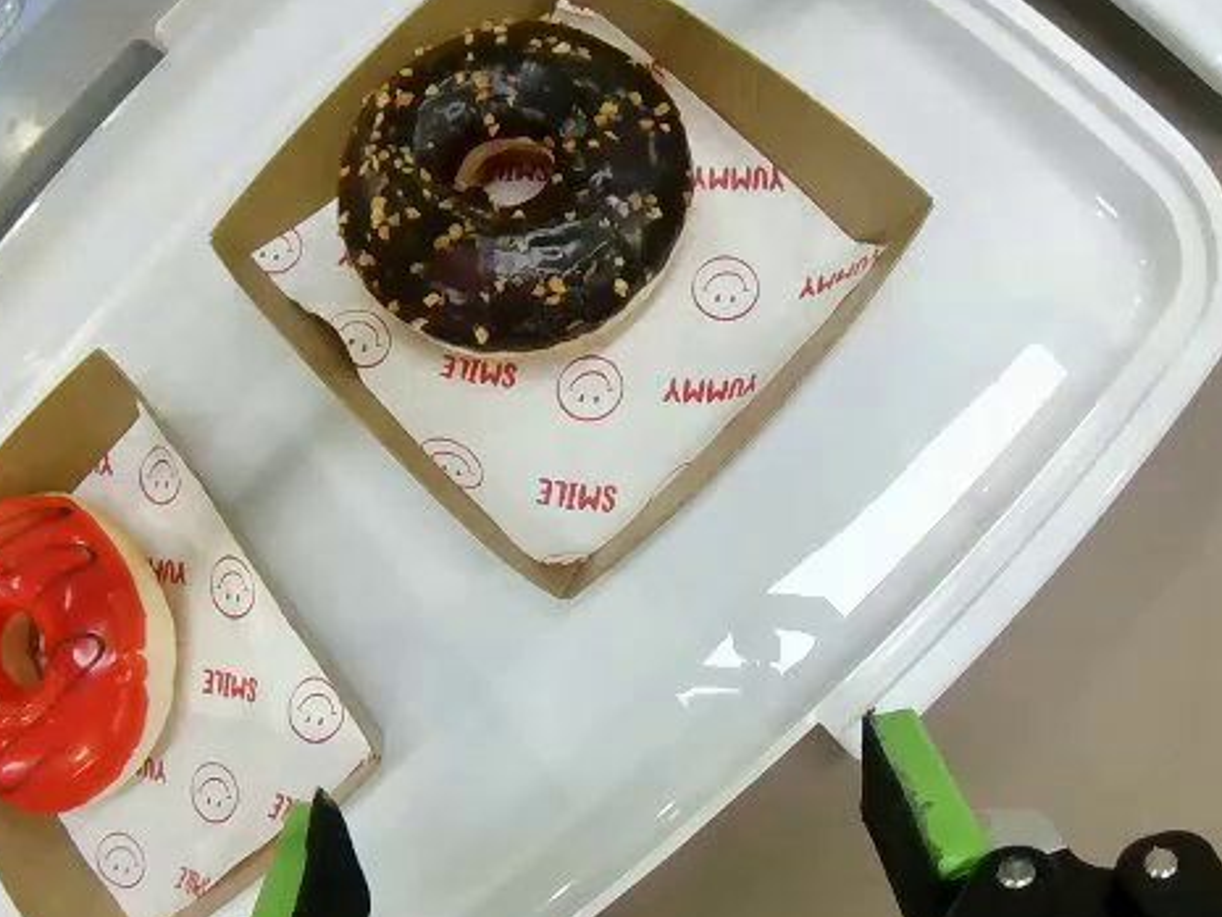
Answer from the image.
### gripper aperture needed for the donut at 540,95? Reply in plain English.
The real width of the donut at 540,95 is roughly 9 centimeters.

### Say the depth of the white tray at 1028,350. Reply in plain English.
The distance from the camera to the white tray at 1028,350 is 22 centimeters.

